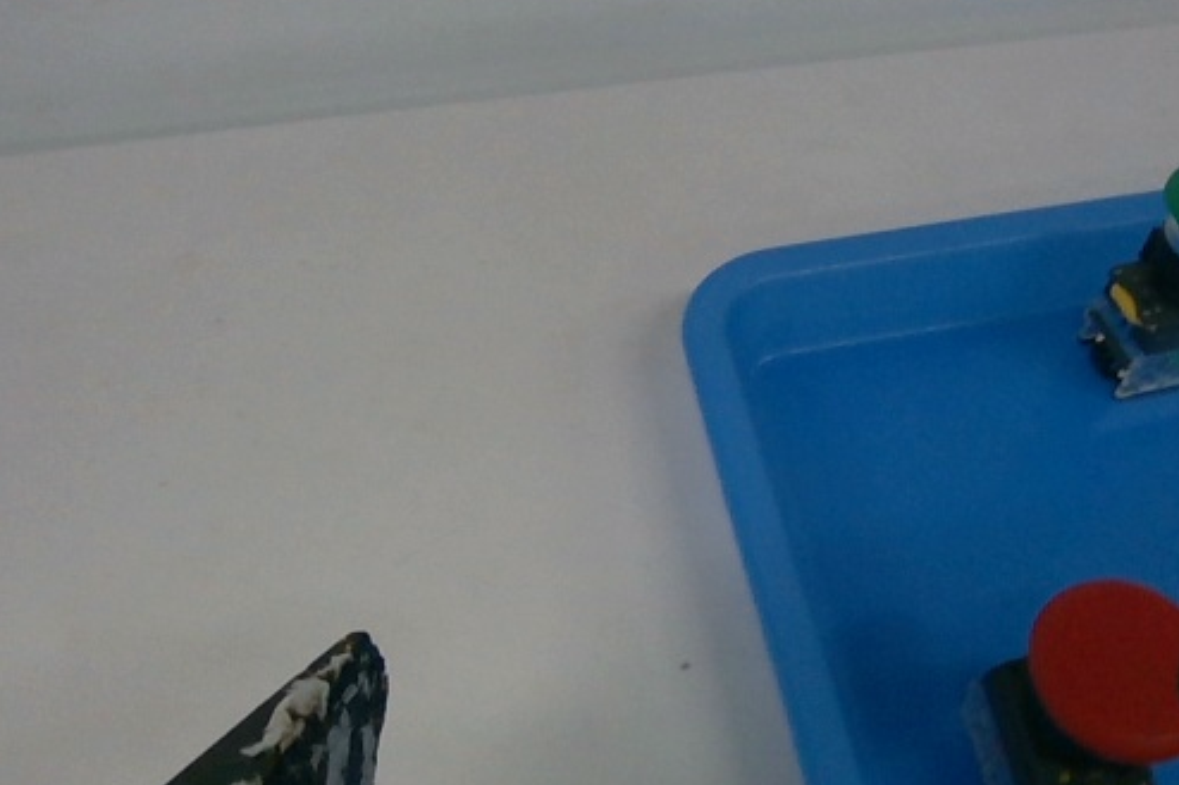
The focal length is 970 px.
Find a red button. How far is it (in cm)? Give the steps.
Pixel: (1108, 674)
Edge pixels: (1105, 580), (1112, 759)
Size in pixels = √((1112 - 1105)² + (759 - 580)²) = 179 px
Real size ≈ 3.6 cm
Distance = focal length · real size / size in pixels = 970 · 3.6 / 179 = 19.5 cm
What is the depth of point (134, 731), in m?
0.251
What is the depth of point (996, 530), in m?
0.289
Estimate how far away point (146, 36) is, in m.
0.382
